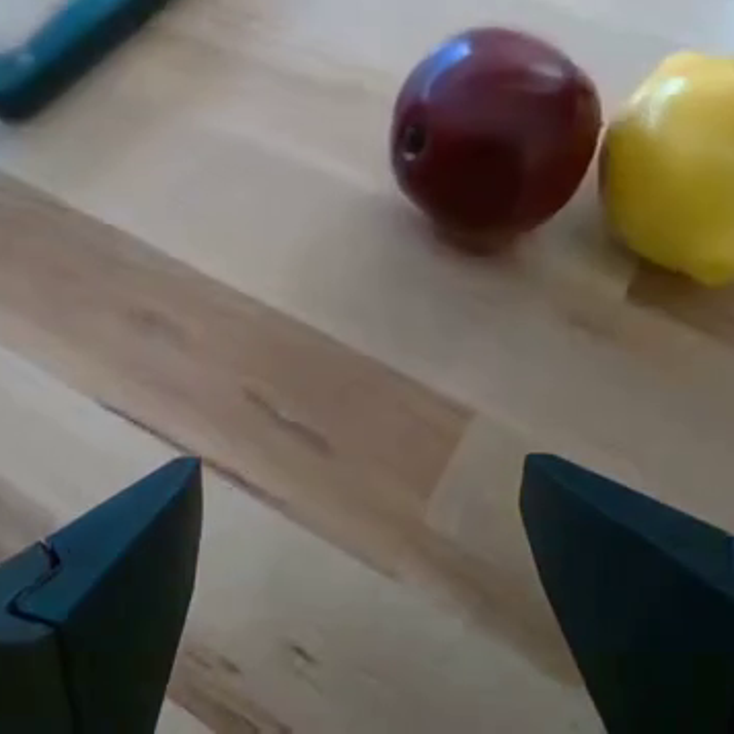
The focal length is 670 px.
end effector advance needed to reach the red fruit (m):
0.060
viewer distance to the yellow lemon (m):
0.142
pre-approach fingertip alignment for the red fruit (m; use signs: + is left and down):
[-0.030, -0.057]
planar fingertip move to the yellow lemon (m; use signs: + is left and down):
[-0.074, -0.049]
